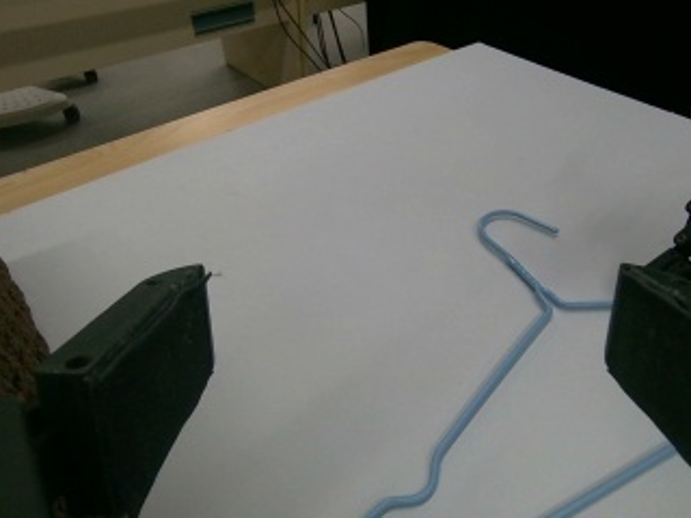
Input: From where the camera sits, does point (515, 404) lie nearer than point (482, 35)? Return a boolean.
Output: True
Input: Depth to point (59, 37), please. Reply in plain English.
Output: In this image, the depth of point (59, 37) is roughly 47.3 inches.
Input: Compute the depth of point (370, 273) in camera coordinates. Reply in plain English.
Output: The camera depth at point (370, 273) is 12.9 inches.
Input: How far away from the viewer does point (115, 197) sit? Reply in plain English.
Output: The camera is separated from point (115, 197) by 15.5 inches.
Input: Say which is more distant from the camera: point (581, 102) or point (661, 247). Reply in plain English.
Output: Comparing point (581, 102) with point (661, 247), the object at greater depth is point (581, 102).
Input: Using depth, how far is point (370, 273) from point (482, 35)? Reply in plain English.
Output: The straight-line distance between point (370, 273) and point (482, 35) is 38.4 inches.
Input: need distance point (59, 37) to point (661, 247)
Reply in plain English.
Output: distance from point (59, 37) to point (661, 247) is roughly 55.2 inches
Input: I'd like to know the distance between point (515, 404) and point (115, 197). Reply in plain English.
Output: The direct distance between point (515, 404) and point (115, 197) works out to 13.5 inches.
